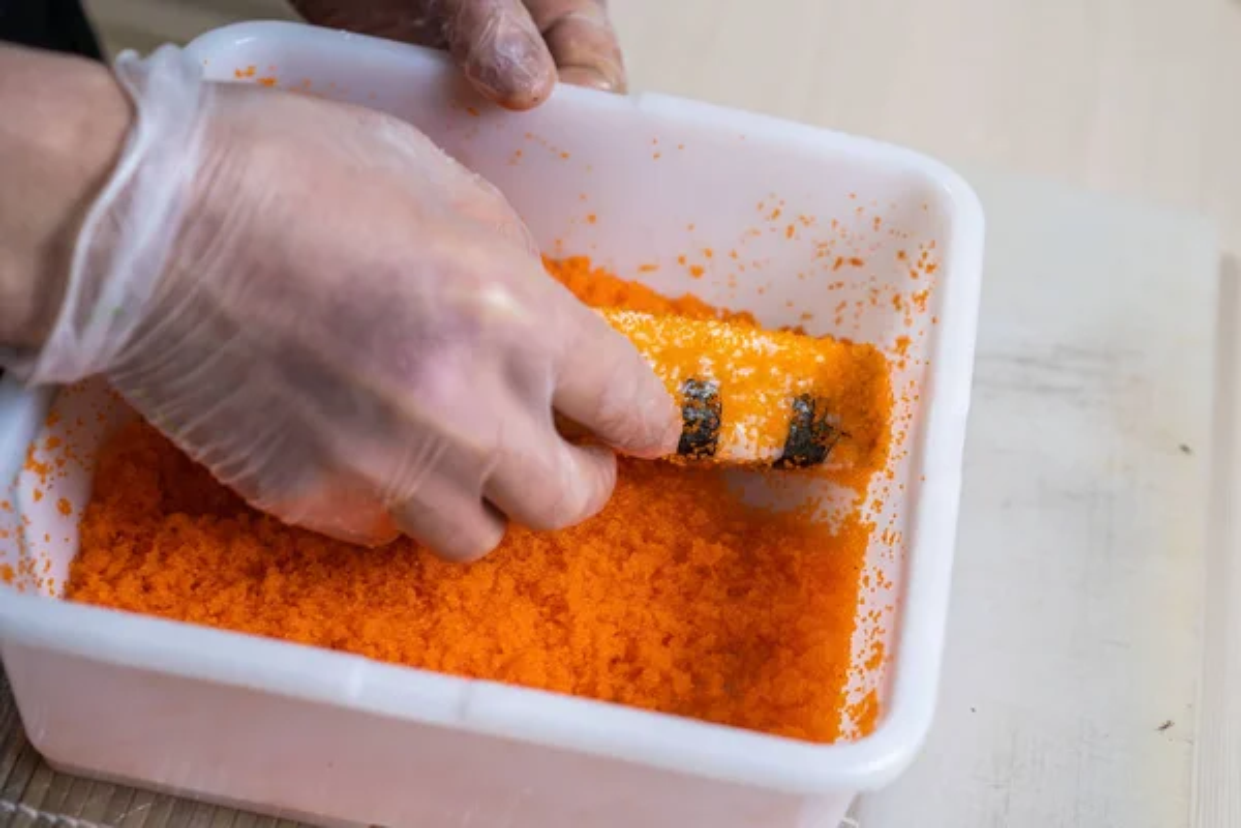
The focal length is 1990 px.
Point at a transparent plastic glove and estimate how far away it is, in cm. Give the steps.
Position in the image: (340, 321)
Edge pixels: (110, 191), (613, 477)
Apparent span = √((613 − 110)² + (477 − 191)²) = 579 px
Actual span ≈ 12.7 cm
Distance from the camera = focal length × actual span ÷ apparent span = 1990 × 12.7 ÷ 579 = 43.6 cm
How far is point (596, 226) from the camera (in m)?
0.577
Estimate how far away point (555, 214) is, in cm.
57.4
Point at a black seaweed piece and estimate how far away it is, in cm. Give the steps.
Position in the image: (700, 419)
Edge pixels: (698, 456), (702, 379)
Apparent span = √((702 − 698)² + (456 − 379)²) = 77 px
Actual span ≈ 2.0 cm
Distance from the camera = focal length × actual span ÷ apparent span = 1990 × 2.0 ÷ 77 = 51.7 cm
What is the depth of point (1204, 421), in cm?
60.6
